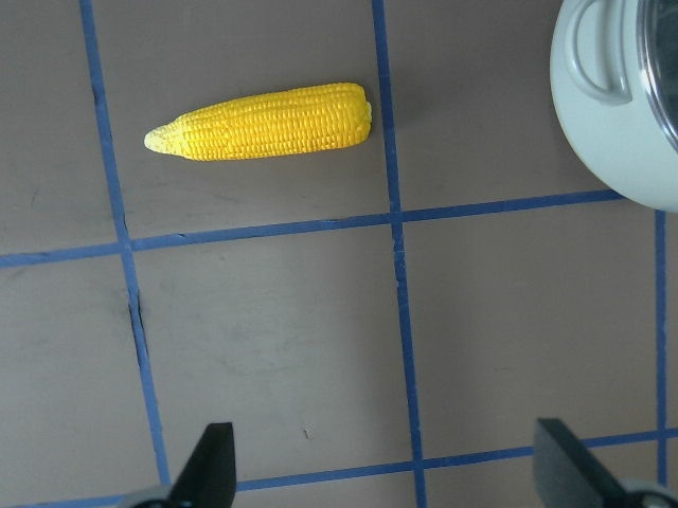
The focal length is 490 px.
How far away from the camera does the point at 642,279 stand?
17.83 inches

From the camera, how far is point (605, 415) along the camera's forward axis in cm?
47.1

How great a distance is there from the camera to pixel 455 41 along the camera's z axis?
0.42 metres

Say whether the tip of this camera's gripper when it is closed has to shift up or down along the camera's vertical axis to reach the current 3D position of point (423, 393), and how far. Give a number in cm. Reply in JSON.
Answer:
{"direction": "down", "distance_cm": 7.4}

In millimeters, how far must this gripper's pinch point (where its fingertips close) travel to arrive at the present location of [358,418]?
319

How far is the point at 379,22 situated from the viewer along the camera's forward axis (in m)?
0.41

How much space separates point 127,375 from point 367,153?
29.7 cm

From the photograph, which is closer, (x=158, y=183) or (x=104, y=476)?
(x=158, y=183)

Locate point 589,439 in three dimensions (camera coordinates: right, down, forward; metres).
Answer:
(0.239, 0.181, 0.474)

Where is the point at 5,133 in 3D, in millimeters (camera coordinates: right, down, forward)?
(-288, -102, 416)

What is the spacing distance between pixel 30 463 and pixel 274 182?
35.2 centimetres

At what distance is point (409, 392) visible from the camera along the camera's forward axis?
46.1 centimetres

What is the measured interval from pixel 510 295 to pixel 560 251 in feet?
0.20

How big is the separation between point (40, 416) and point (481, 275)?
42.7 centimetres

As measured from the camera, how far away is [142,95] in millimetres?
416

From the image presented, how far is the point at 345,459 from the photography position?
0.47 meters

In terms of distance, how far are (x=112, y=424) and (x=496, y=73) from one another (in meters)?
0.47

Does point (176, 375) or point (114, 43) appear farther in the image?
point (176, 375)

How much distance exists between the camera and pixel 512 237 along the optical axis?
0.44 meters

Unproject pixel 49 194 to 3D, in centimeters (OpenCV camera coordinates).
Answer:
(-25.6, -5.1, 42.5)

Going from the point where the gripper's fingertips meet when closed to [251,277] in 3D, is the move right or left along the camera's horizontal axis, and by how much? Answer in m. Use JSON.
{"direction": "left", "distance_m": 0.095}

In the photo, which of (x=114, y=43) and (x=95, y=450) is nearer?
(x=114, y=43)

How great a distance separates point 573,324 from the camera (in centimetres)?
45.7

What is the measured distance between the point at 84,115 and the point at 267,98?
0.16 m

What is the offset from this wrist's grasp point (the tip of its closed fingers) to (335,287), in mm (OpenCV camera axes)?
(-19, -28, 284)
